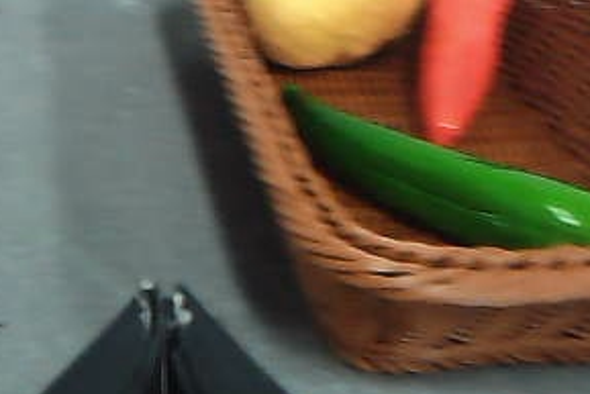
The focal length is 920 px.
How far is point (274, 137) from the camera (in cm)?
29.4
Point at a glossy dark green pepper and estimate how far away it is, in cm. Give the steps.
Pixel: (478, 201)
Endpoints: (443, 234), (471, 155)
Size in pixels = √((471 - 443)² + (234 - 155)²) = 84 px
Real size ≈ 3.0 cm
Depth = focal length × real size / size in pixels = 920 × 3.0 / 84 = 32.9 cm
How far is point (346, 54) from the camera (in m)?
0.436
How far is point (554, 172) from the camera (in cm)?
39.0
